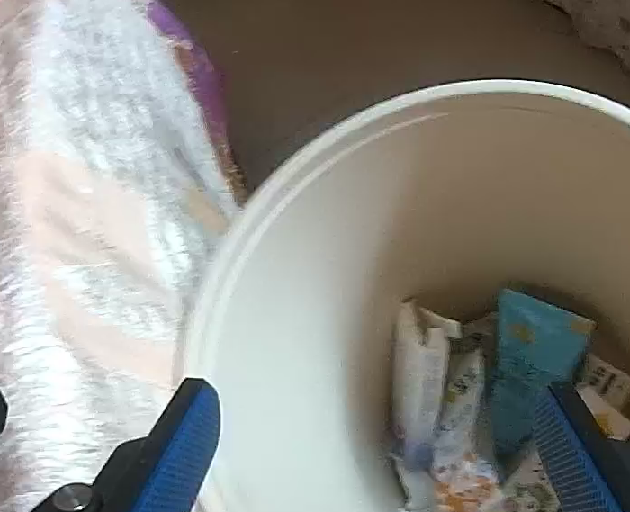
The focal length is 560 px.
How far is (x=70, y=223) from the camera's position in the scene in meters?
0.261

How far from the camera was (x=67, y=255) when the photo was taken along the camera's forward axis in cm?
24.3

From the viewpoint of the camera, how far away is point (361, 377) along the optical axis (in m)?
0.400

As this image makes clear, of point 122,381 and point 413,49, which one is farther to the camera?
point 413,49

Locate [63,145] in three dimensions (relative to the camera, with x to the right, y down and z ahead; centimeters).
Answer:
(-14.8, -6.3, 29.4)

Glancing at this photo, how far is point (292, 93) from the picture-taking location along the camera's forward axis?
0.920 meters

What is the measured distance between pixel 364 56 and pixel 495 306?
1.991ft

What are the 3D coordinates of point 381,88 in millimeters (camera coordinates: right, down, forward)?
(101, -261, 830)

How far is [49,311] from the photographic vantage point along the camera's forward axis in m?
0.209

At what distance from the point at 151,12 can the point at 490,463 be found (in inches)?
24.83

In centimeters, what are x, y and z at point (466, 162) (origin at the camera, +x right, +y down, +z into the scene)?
(8.4, -5.2, 29.7)

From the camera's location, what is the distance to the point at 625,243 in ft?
0.887

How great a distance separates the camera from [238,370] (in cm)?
28.5

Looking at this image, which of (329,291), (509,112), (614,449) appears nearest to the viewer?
(614,449)

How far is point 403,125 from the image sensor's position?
0.925ft

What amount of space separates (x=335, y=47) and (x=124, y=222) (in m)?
0.729

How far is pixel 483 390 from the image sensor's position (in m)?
0.381

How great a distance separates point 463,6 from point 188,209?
0.664m

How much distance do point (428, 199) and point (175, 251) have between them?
160 millimetres

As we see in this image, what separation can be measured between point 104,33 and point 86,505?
48.9 cm

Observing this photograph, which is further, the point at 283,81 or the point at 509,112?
the point at 283,81

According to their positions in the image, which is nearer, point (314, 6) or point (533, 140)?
point (533, 140)

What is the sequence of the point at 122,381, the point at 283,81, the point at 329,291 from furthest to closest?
the point at 283,81
the point at 329,291
the point at 122,381
